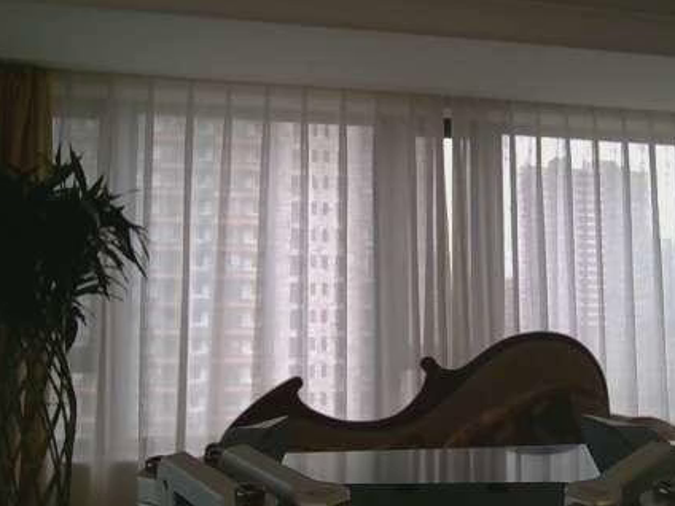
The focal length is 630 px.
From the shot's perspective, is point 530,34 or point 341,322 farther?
point 341,322

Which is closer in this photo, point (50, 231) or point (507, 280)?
point (50, 231)

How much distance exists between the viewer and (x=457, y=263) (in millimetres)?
3222

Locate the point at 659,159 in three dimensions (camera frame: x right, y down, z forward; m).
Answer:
(1.813, -0.530, 3.382)

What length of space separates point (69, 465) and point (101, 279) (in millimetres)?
699

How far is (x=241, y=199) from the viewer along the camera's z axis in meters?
3.162

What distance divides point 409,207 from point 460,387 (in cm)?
105.8

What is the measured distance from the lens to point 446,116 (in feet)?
10.983

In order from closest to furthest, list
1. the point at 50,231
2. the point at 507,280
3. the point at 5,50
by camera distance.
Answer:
the point at 50,231 → the point at 5,50 → the point at 507,280

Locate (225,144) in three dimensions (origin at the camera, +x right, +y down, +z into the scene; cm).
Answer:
(-54.2, -53.2, 317.9)

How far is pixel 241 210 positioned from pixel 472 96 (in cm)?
127.8

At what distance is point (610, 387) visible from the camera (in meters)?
3.183

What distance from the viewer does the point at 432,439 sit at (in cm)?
234.3

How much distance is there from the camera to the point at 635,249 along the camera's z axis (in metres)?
3.305

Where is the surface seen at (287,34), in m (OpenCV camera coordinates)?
(-0.187, -0.840, 2.485)

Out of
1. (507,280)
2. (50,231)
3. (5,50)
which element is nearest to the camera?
(50,231)

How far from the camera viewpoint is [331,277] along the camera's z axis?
315.0cm

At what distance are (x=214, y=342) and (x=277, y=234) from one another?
23.86 inches

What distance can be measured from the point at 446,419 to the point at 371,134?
1522 millimetres

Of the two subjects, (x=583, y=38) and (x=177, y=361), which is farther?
(x=177, y=361)

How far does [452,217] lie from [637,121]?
1222mm

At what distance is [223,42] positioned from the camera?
8.568 feet

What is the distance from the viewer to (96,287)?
2.489 metres
